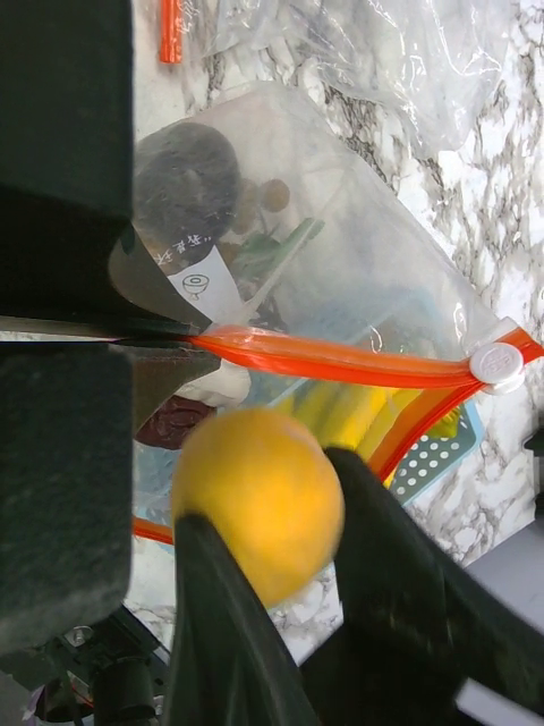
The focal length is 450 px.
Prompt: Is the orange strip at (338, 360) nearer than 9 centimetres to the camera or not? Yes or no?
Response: no

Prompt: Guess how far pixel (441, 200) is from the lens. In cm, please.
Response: 42

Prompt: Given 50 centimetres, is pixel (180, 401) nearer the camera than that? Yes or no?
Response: yes

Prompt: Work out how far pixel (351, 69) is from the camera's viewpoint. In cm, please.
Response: 34

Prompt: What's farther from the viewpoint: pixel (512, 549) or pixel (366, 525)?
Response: pixel (512, 549)

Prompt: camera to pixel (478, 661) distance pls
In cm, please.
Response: 14

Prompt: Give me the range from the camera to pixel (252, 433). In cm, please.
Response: 14

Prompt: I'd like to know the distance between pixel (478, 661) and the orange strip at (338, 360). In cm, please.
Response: 11

